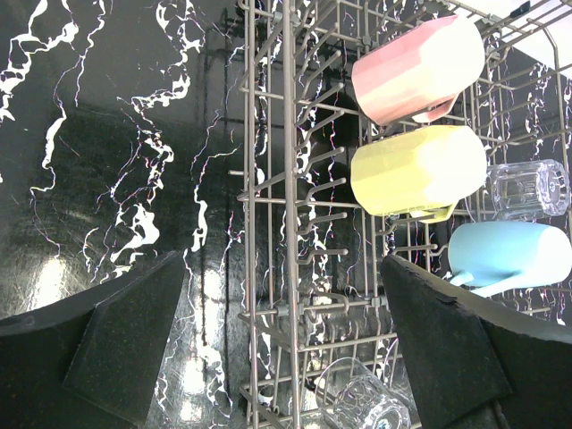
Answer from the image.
Hit the handle near (443, 214) sideways toward the farthest side edge of the frame. Which way is that, right or left?
left
Which vertical rule-of-thirds line is the pink mug near (420, 71) farther from: right or left?
left
Suppose the right side of the image were blacked out. Would the blue cup near (499, 256) be hidden?
yes
